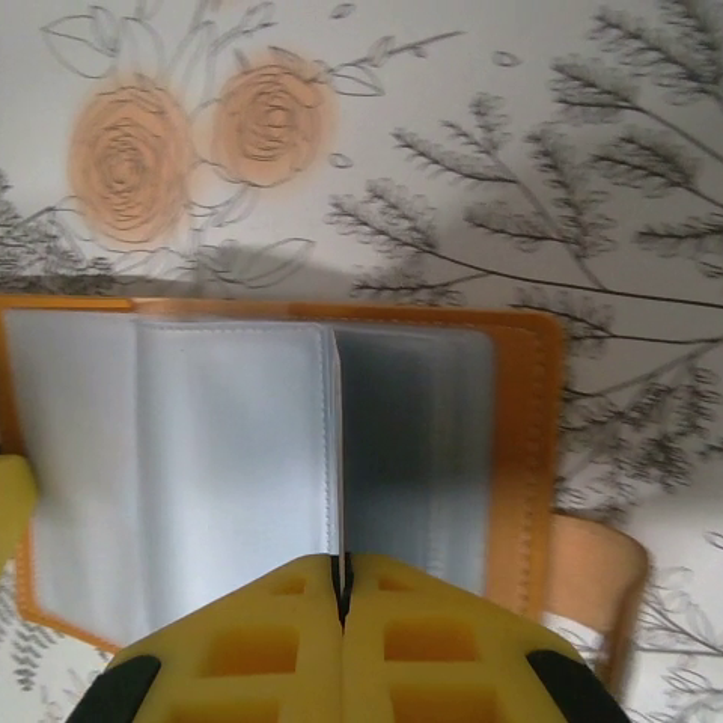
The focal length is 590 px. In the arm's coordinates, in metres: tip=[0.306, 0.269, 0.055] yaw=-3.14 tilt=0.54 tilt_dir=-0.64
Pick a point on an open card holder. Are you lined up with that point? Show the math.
Open card holder: at (526, 437)
Going straight down, the gripper lands at: (412, 508)
Offset right in the picture ≈ 0.022 m
Offset up in the picture ≈ 0.017 m
Picture right, in the arm's axes = (cos(yaw), sin(yaw)) = (cos(-3.14), sin(-3.14)) = (-1.000, -0.002)
Picture up, in the arm's axes = (-sin(yaw), cos(yaw)) = (0.002, -1.000)
Move = offset right × picture right + offset up × picture up = 0.022 × (-1.000, -0.002) + 0.017 × (0.002, -1.000) = (-0.022, -0.017) m
Goal = tip + move = (0.306, 0.269) + (-0.022, -0.017) = (0.284, 0.252) m
Length of the move = √((-0.022)² + (-0.017)²) = 0.028 m
Lined up (within 0.02 m)? 0.028 ≥ 0.02, so no
